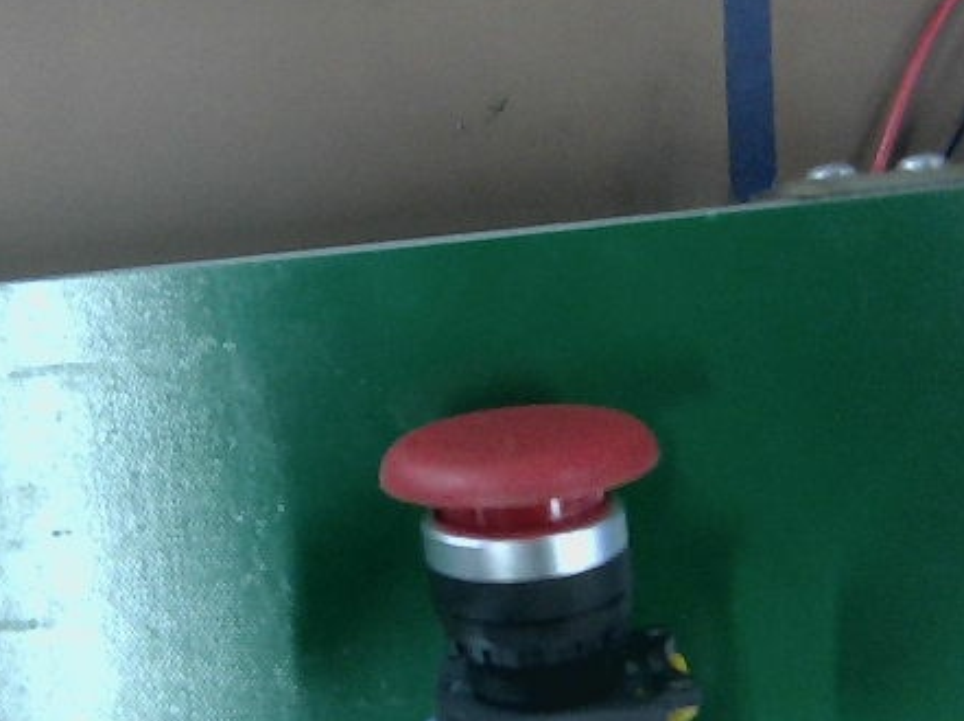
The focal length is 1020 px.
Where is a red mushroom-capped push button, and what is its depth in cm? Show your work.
Position in the image: (527, 468)
Edges: (381, 469), (648, 469)
Size in pixels = 648 − 381 = 267 px
True size ≈ 4.0 cm
Depth = focal length × true size / size in pixels = 1020 × 4.0 / 267 = 15.3 cm
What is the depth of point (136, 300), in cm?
16.5
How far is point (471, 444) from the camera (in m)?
0.152
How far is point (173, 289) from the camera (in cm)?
16.5
